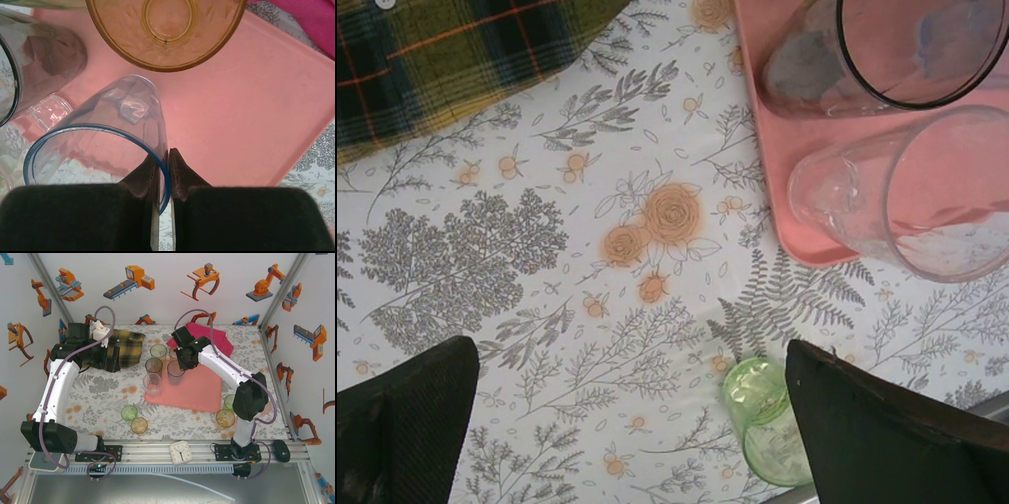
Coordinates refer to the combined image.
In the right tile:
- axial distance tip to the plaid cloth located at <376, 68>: 21.5 cm.
